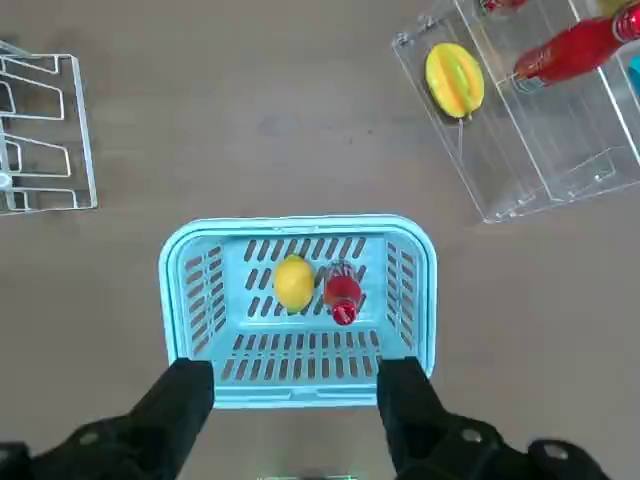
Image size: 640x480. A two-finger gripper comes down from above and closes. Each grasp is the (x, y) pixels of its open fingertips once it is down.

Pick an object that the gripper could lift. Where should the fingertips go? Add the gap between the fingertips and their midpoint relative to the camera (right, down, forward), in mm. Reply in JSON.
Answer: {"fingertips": [[314, 297], [370, 318]], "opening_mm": 74, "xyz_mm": [24, 79, 474]}

